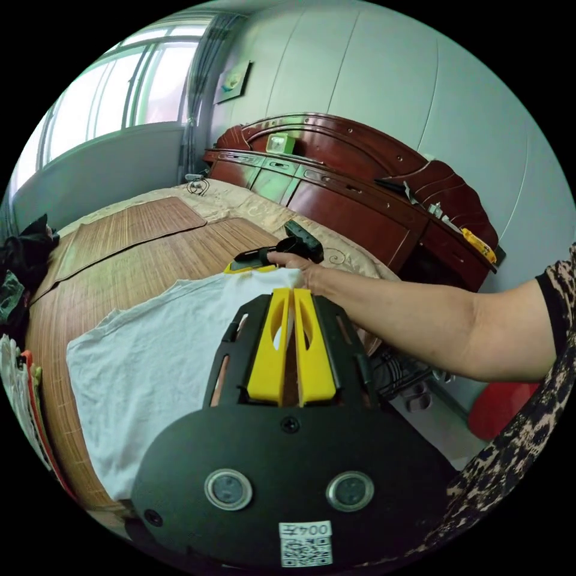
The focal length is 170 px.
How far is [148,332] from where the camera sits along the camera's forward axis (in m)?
0.409

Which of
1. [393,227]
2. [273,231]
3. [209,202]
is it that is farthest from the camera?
[209,202]

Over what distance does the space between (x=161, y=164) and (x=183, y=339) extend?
9.176 ft

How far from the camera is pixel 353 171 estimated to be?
89.8 centimetres

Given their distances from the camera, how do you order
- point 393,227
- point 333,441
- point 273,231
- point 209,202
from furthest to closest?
point 209,202 → point 273,231 → point 393,227 → point 333,441

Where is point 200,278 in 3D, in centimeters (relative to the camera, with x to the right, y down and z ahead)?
(-37.5, -6.1, 64.9)

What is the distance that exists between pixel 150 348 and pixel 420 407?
196.4cm

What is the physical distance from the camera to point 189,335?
1.466 feet

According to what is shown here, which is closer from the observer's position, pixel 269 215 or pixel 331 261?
pixel 331 261

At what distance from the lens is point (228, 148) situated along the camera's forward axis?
4.862 feet

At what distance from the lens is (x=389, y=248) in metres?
0.830

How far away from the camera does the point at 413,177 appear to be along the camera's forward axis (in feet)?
2.227

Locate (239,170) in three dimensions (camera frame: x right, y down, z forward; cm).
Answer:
(-51.4, -122.6, 139.1)

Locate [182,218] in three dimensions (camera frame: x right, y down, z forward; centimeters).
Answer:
(-77.1, -53.0, 99.2)

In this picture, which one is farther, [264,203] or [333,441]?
[264,203]

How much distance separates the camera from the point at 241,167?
4.497 feet

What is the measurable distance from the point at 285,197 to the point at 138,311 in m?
1.162

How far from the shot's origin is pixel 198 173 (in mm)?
1893

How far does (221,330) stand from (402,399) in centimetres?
161.6

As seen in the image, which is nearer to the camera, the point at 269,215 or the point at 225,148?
the point at 269,215

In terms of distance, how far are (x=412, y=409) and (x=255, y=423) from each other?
1820 millimetres

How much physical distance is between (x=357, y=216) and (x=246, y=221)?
71.8 centimetres

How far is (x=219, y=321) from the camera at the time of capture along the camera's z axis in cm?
50.2
